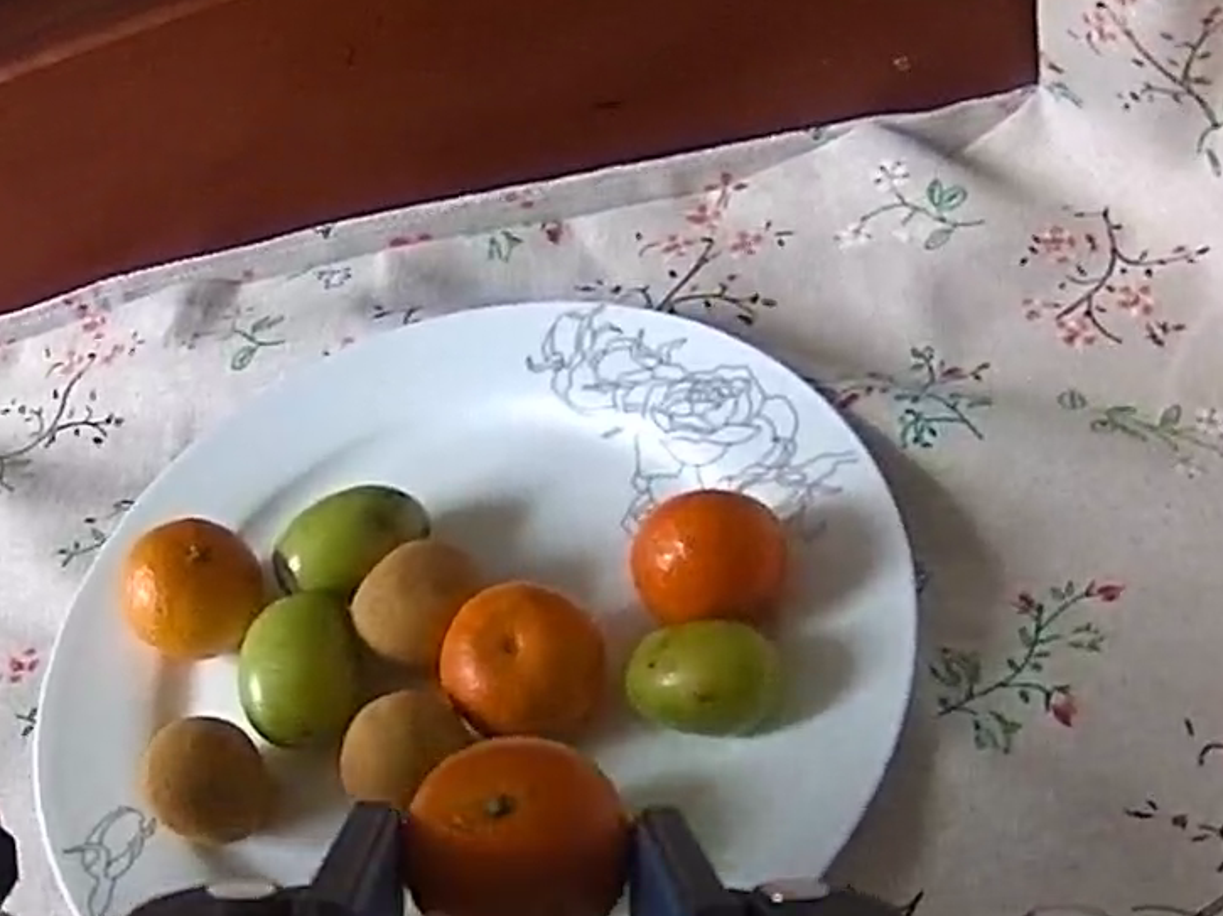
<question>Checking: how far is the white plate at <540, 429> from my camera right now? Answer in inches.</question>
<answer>Its depth is about 12.6 in.</answer>
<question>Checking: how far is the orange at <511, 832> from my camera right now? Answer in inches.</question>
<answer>Its depth is about 5.3 in.</answer>
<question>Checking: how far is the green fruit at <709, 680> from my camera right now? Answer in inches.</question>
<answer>Its depth is about 9.3 in.</answer>
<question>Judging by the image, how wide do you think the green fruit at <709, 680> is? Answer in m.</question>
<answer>I'd put it at 0.022 m.</answer>
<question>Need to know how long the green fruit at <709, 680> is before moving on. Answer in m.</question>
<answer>It comes to about 0.031 m.</answer>
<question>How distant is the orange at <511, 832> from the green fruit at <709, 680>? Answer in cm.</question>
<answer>10.9 cm</answer>
